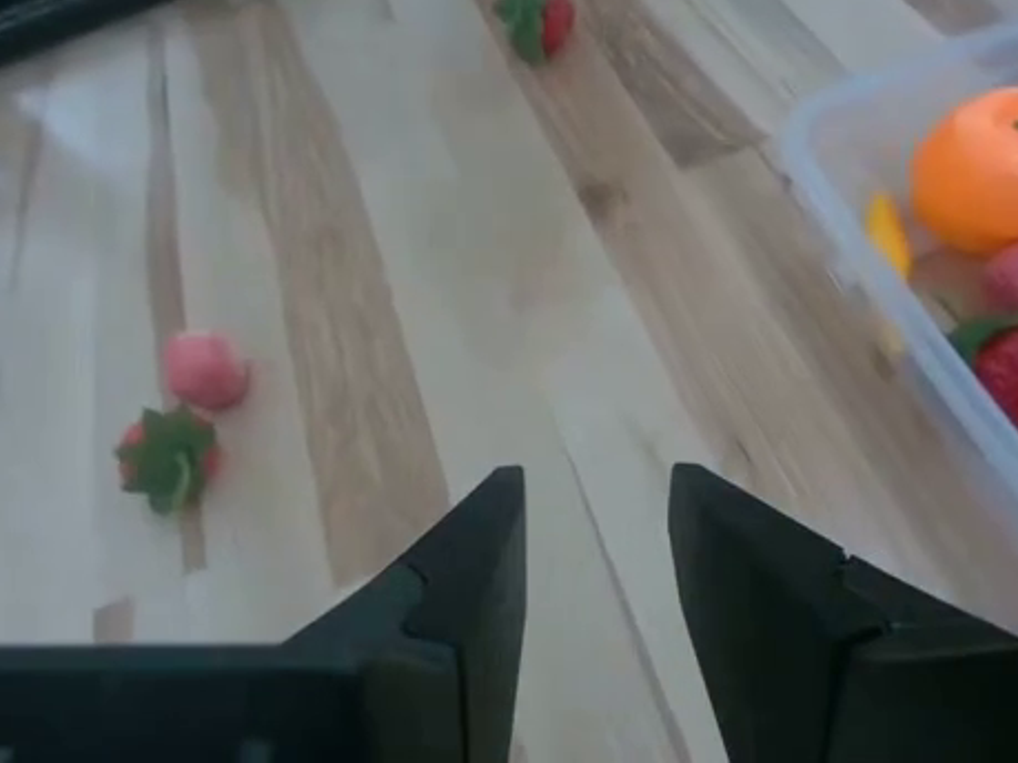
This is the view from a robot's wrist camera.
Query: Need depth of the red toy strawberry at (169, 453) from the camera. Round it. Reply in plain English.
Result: In this image, the depth of the red toy strawberry at (169, 453) is roughly 25 centimeters.
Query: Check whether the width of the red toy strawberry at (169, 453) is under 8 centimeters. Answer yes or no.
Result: Yes.
